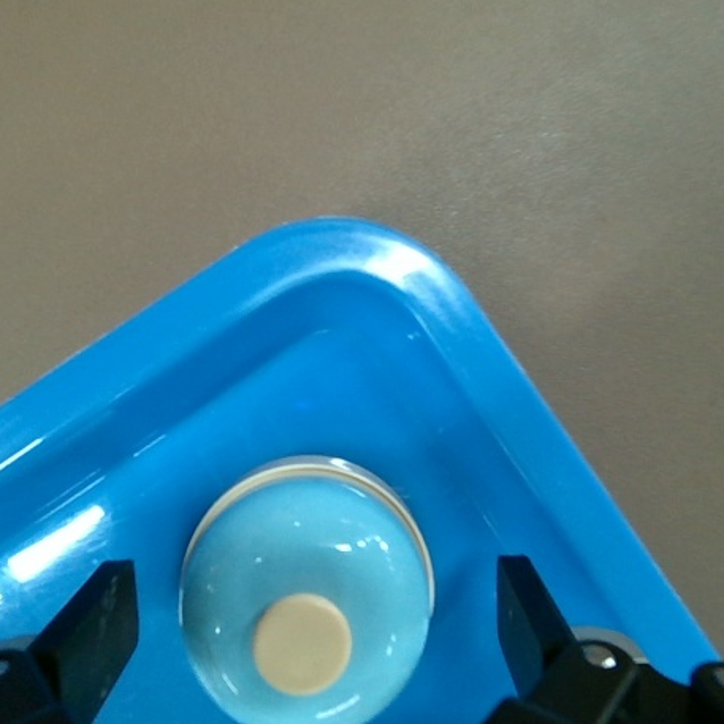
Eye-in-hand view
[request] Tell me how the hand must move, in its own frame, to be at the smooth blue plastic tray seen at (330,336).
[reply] 4 mm right, 62 mm up, 8 mm forward
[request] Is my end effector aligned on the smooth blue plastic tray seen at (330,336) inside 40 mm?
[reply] no
